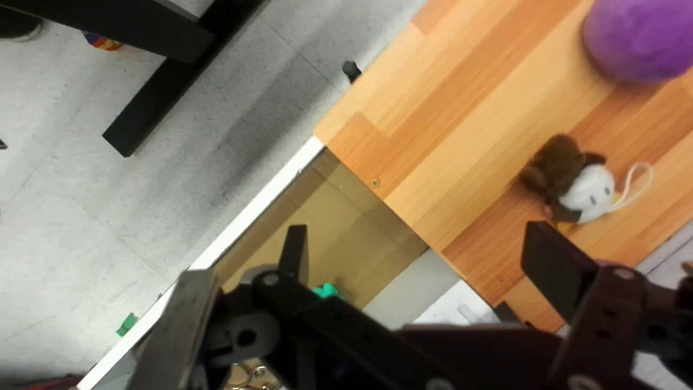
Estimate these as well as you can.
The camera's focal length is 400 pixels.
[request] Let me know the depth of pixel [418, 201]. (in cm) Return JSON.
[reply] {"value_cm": 31.8}
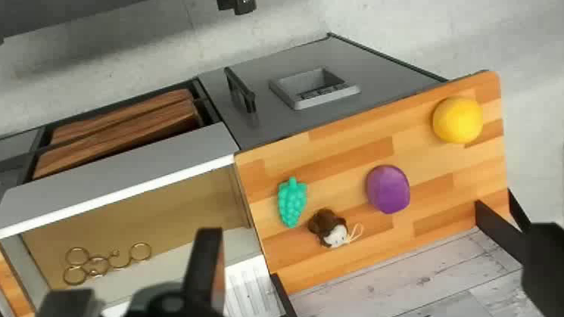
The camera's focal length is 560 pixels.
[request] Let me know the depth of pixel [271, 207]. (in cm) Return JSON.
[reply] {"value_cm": 79.0}
